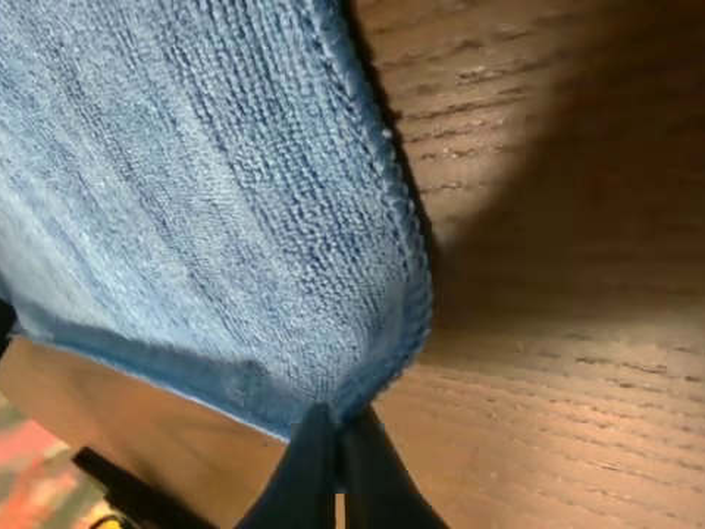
Range to the cloth located at [162, 191]?
Approximately 10.9 centimetres.
Estimate how far from the lens point [630, 81] is.
Approximately 5.1 centimetres.
Which lies at a shorter distance from the camera: point [207, 372] or point [411, 332]?
Point [411, 332].
From the viewpoint of this shot, is point [109, 307] under 7 centimetres away?
No.
How far off is point [654, 445] from whoever took this picture?
Approximately 7.9 centimetres.
Between point [150, 296] and the cloth located at [162, 191], what's the distance?
Approximately 5.0 centimetres.
What is the Euclidean distance between point [654, 445] and point [109, 307]?
Approximately 17.1 centimetres.
How far is point [150, 296] from where the picture was taken?
Approximately 14.7 centimetres.
